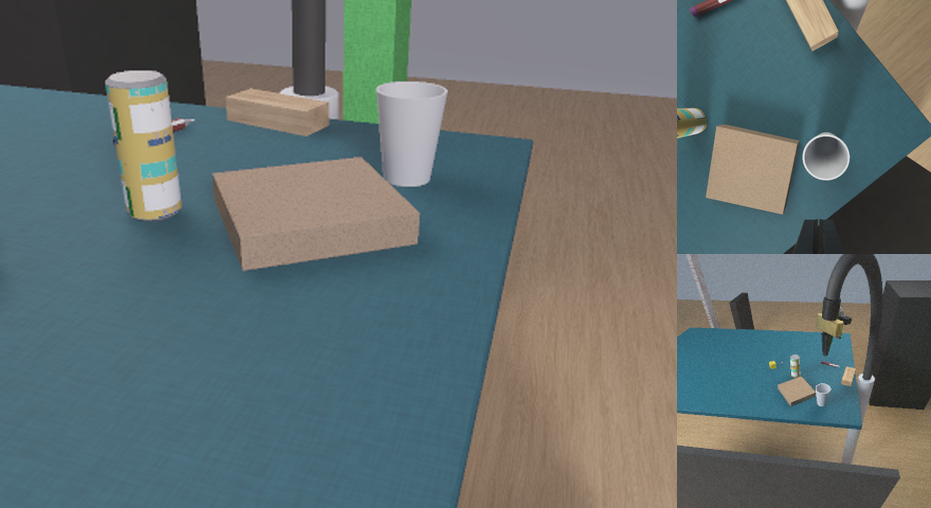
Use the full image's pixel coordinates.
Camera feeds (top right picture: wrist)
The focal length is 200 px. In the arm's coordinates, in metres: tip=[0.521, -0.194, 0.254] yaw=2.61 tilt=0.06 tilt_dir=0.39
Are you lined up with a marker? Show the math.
Marker: at (706, 6)
Where the gripper would land: (824, 143)
Offset right in the image ≈ -0.225 m
Offset up in the image ≈ 0.257 m
Image right, in the arm's axes = (cos(yaw), sin(yaw)) = (cos(2.61), sin(2.61)) = (-0.862, 0.507)
Image up, in the arm's axes = (-sin(yaw), cos(yaw)) = (-0.507, -0.862)
Move = offset right × image right + offset up × image up = -0.225 × (-0.862, 0.507) + 0.257 × (-0.507, -0.862) = (0.064, -0.336) m
Target = tip + move = (0.521, -0.194) + (0.064, -0.336) = (0.585, -0.530) m
Length of the move = √(0.064² + (-0.336)²) = 0.342 m
Lined up (within 0.02 m)? 0.342 ≥ 0.02, so no
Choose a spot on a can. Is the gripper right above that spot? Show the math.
Can: at (677, 123)
Where the gripper would land: (824, 143)
Offset right in the image ≈ -0.243 m
Offset up in the image ≈ 0.044 m
Image right, in the arm's axes = (cos(yaw), sin(yaw)) = (cos(2.61), sin(2.61)) = (-0.862, 0.507)
Image up, in the arm's axes = (-sin(yaw), cos(yaw)) = (-0.507, -0.862)
Move = offset right × image right + offset up × image up = -0.243 × (-0.862, 0.507) + 0.044 × (-0.507, -0.862) = (0.187, -0.161) m
Target = tip + move = (0.521, -0.194) + (0.187, -0.161) = (0.708, -0.355) m
Length of the move = √(0.187² + (-0.161)²) = 0.247 m
Lined up (within 0.02 m)? 0.247 ≥ 0.02, so no
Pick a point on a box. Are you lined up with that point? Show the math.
Box: at (752, 168)
Where the gripper would land: (824, 143)
Offset right in the image ≈ -0.142 m
Offset up in the image ≈ -0.049 m
Image right, in the arm's axes = (cos(yaw), sin(yaw)) = (cos(2.61), sin(2.61)) = (-0.862, 0.507)
Image up, in the arm's axes = (-sin(yaw), cos(yaw)) = (-0.507, -0.862)
Move = offset right × image right + offset up × image up = -0.142 × (-0.862, 0.507) + (-0.049) × (-0.507, -0.862) = (0.147, -0.030) m
Target = tip + move = (0.521, -0.194) + (0.147, -0.030) = (0.668, -0.224) m
Length of the move = √(0.147² + (-0.030)²) = 0.150 m
Lined up (within 0.02 m)? 0.150 ≥ 0.02, so no
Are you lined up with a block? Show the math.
Block: at (814, 21)
Where the gripper would land: (824, 143)
Offset right in the image ≈ -0.022 m
Offset up in the image ≈ 0.223 m
Image right, in the arm's axes = (cos(yaw), sin(yaw)) = (cos(2.61), sin(2.61)) = (-0.862, 0.507)
Image up, in the arm's axes = (-sin(yaw), cos(yaw)) = (-0.507, -0.862)
Move = offset right × image right + offset up × image up = -0.022 × (-0.862, 0.507) + 0.223 × (-0.507, -0.862) = (-0.094, -0.203) m
Target = tip + move = (0.521, -0.194) + (-0.094, -0.203) = (0.427, -0.397) m
Length of the move = √((-0.094)² + (-0.203)²) = 0.224 m
Lined up (within 0.02 m)? 0.224 ≥ 0.02, so no
